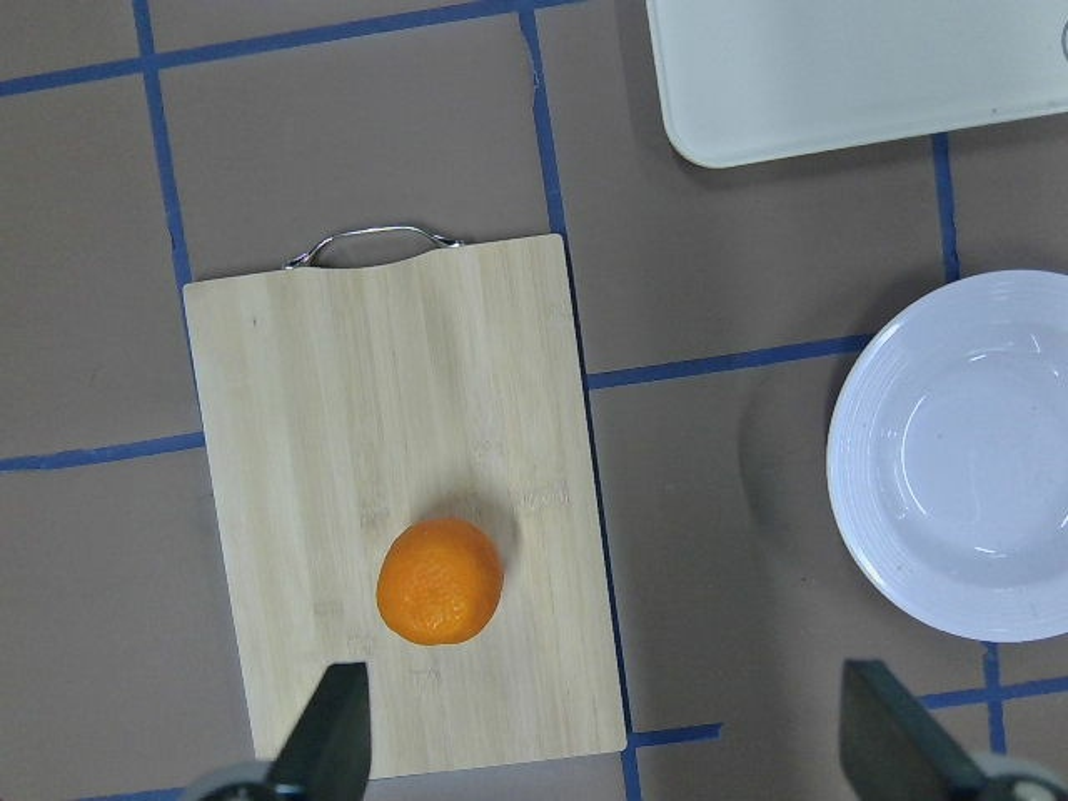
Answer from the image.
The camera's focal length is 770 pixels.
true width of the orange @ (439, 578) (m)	0.070
